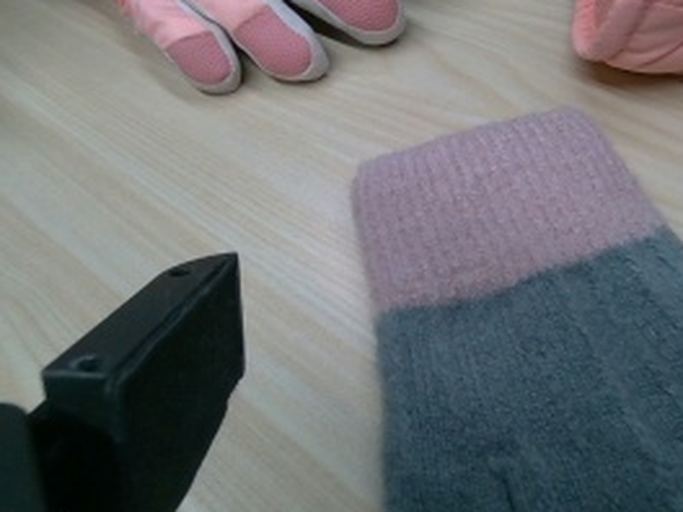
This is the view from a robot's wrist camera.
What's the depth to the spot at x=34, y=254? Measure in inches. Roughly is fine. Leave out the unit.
8

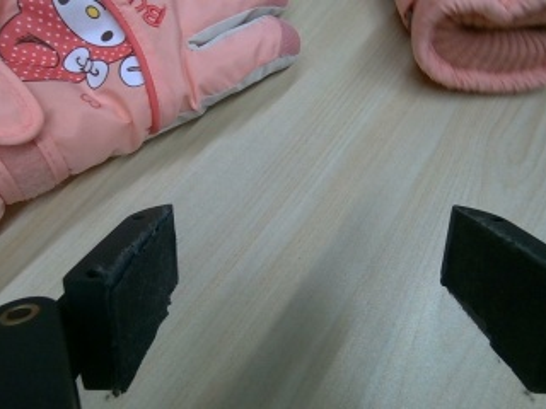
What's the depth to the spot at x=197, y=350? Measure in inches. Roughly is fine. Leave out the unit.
5

